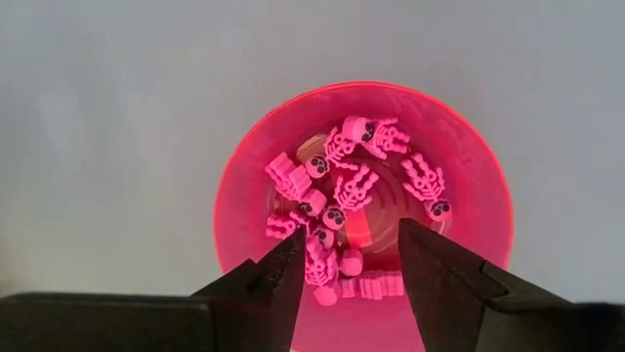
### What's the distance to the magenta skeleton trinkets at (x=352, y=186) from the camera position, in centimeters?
Looks like 15.5 centimeters.

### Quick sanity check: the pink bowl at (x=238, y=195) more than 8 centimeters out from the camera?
Yes.

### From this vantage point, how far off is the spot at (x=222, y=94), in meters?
Around 0.166 meters.

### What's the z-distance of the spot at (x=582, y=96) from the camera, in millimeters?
The camera is 154 millimeters from the spot at (x=582, y=96).

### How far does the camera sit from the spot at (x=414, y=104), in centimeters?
The depth is 12.1 centimeters.

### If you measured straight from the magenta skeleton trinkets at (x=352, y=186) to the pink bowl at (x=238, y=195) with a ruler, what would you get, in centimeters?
It's about 5.4 centimeters.

